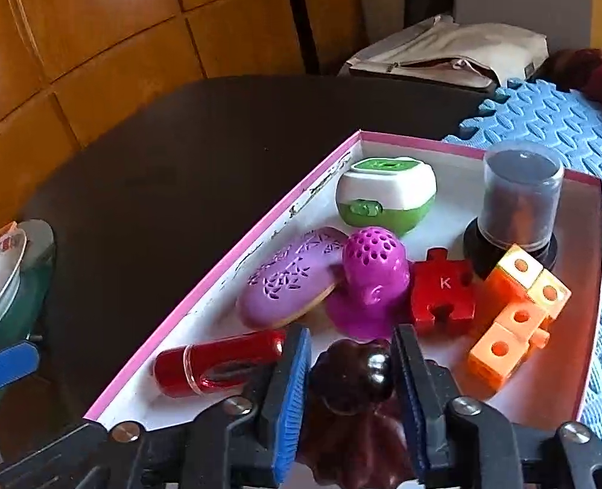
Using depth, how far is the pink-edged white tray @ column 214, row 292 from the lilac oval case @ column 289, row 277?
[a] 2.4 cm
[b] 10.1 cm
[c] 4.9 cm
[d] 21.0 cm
[c] 4.9 cm

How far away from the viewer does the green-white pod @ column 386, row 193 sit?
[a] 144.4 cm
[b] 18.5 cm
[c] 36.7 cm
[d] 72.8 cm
[b] 18.5 cm

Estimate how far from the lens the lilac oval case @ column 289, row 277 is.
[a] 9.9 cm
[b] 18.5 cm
[b] 18.5 cm

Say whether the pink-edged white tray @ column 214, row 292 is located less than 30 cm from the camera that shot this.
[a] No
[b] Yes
[b] Yes

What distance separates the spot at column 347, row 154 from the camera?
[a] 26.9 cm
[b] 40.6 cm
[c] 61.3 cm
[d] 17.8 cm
[a] 26.9 cm

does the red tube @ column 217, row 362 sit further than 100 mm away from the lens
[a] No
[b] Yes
[b] Yes

